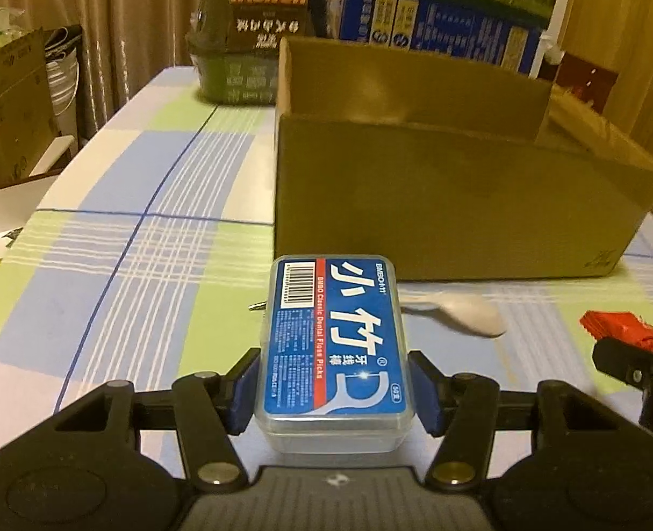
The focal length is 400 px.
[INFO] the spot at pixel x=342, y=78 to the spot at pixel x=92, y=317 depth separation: 14.7cm.
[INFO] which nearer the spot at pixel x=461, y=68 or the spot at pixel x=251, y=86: The spot at pixel x=461, y=68.
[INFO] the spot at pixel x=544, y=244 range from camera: 31.3cm.
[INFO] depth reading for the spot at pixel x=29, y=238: 31.0cm.
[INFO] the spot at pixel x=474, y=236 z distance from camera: 29.6cm.
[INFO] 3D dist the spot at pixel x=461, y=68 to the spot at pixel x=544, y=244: 24.0cm.
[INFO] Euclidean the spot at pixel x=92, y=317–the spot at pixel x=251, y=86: 41.2cm.
